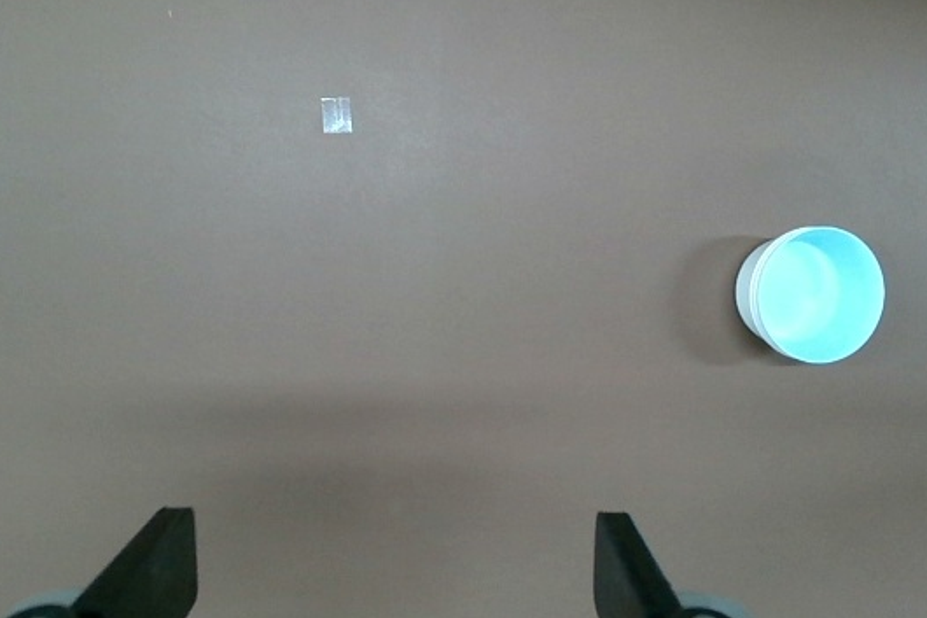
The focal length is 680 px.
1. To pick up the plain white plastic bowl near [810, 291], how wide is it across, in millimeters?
About 127 mm, judging by the image.
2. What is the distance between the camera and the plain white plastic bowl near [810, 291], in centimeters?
Maybe 63.0 cm.
